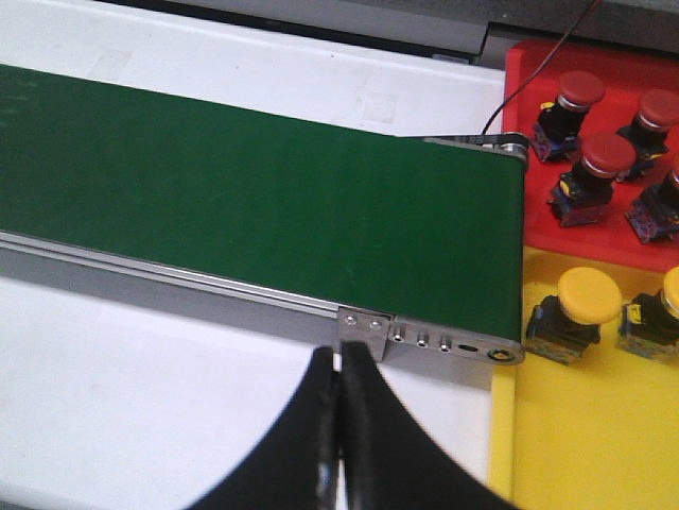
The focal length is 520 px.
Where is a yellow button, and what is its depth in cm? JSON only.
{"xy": [590, 296], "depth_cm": 31.5}
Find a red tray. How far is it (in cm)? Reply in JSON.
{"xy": [628, 74], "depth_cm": 51.9}
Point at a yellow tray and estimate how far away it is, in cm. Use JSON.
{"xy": [586, 430], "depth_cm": 34.7}
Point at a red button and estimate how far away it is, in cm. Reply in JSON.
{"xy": [580, 87], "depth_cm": 42.2}
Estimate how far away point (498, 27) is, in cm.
52.3
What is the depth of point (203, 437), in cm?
34.0
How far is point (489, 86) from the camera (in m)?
0.536
